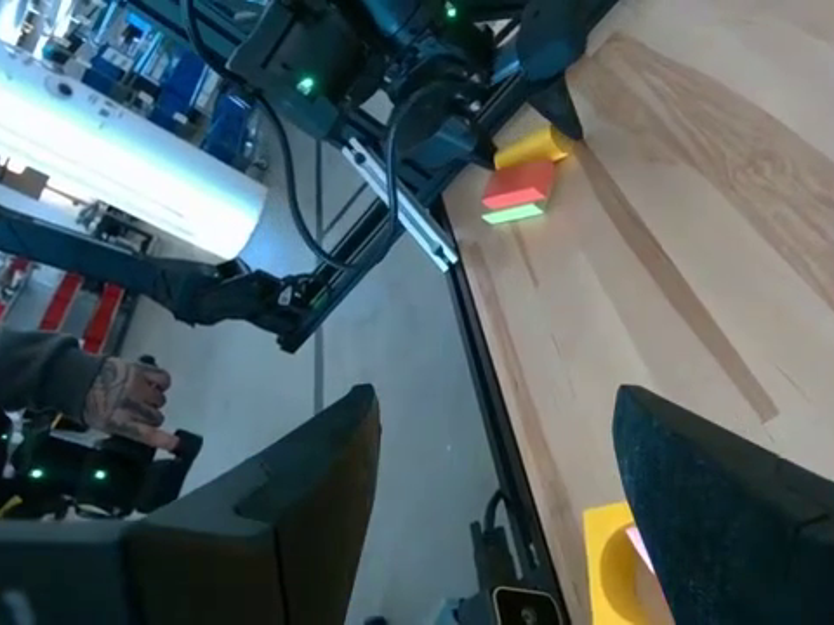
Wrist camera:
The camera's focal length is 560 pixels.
Prompt: If this photo were rotated 180 degrees, would the yellow block at [546, 144] end up left of centre?
Response: yes

Prompt: For a narrow frame that holds only half the photo, left or right, which half should go in so the yellow block at [546, 144] is included?
Response: right

